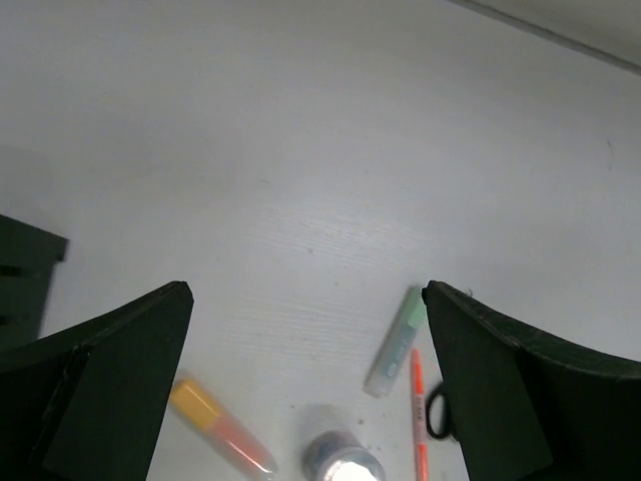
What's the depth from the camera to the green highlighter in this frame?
39.1 cm

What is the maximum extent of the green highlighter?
10.8 cm

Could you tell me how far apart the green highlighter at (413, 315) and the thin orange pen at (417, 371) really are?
5.9 cm

